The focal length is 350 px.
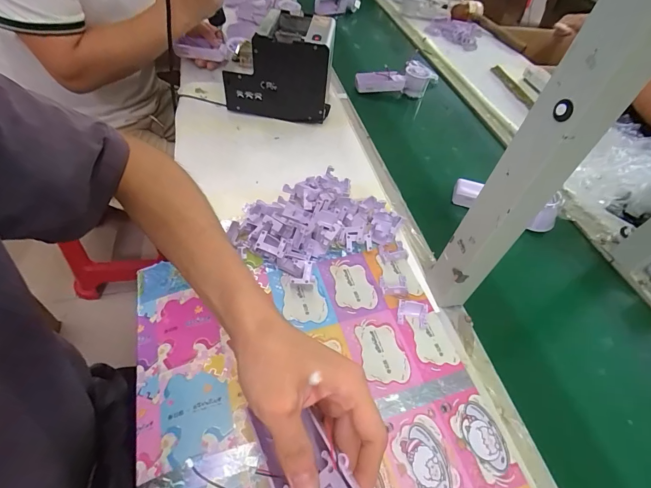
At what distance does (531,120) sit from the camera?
26.6cm

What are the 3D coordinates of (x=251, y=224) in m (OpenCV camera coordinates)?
(-0.100, -0.026, 0.473)

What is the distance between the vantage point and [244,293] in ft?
0.824

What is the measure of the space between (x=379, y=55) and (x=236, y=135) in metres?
0.630

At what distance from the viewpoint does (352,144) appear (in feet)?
2.088

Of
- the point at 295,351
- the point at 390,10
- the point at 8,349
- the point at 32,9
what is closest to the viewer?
the point at 295,351

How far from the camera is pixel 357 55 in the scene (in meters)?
1.055

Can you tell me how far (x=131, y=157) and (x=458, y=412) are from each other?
0.407 metres

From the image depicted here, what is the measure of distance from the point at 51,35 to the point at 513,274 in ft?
2.802

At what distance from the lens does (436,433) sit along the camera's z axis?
0.345 m

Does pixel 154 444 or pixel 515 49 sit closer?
pixel 154 444

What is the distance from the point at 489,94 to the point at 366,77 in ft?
1.352

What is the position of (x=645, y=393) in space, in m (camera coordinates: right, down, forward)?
(0.389, 0.182, 0.416)

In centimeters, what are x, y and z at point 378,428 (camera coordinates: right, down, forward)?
(3.3, 11.6, 21.8)

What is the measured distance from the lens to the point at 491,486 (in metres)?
0.322

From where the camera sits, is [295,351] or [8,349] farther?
[8,349]

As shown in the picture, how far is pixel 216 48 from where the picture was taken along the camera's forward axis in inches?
28.97

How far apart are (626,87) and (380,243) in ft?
0.997

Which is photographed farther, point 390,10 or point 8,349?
point 390,10

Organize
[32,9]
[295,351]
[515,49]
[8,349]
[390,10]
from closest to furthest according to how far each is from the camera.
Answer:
[295,351] < [8,349] < [32,9] < [515,49] < [390,10]

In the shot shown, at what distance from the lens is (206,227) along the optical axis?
28.6 centimetres

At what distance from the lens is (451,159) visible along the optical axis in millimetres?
690

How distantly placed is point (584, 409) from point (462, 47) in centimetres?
100.5
